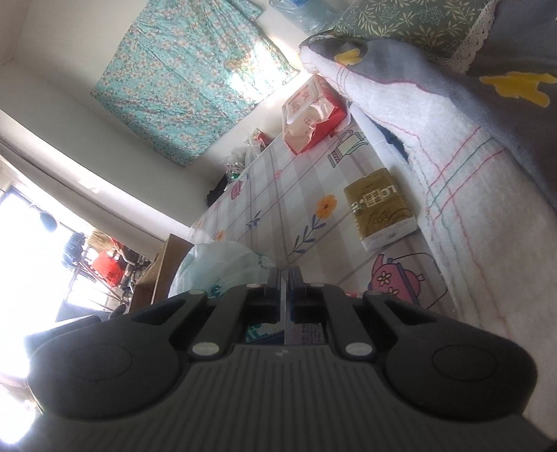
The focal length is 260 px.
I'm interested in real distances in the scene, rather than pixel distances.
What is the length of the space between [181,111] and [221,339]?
204.3 centimetres

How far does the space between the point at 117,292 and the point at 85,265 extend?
0.481 meters

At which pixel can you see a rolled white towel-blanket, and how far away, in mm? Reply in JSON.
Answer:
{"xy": [452, 181], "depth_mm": 144}

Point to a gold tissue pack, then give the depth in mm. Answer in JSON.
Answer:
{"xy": [379, 212], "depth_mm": 231}

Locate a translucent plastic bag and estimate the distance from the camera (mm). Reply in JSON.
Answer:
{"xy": [216, 260], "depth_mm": 337}

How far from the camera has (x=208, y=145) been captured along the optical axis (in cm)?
198.5

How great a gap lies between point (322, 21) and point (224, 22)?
25.96 inches

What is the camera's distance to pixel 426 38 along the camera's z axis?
0.223m

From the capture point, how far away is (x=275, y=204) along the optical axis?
0.469m

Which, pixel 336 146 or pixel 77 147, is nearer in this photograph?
pixel 336 146

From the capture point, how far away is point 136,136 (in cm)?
191.7

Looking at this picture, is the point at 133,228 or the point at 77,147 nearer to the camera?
the point at 77,147

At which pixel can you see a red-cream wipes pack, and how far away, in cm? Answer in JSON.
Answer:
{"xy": [310, 114], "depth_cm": 41.3}

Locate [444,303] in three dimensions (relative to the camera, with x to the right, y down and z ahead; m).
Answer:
(0.128, 0.073, 0.167)

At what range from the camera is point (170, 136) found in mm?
1886

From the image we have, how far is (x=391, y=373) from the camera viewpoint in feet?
0.147

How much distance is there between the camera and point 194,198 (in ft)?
6.662

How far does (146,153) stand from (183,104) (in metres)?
0.524

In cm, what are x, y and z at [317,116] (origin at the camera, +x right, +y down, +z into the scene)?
(5.8, -15.7, 41.1)

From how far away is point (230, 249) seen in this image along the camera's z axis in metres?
0.362

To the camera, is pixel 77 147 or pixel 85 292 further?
pixel 85 292
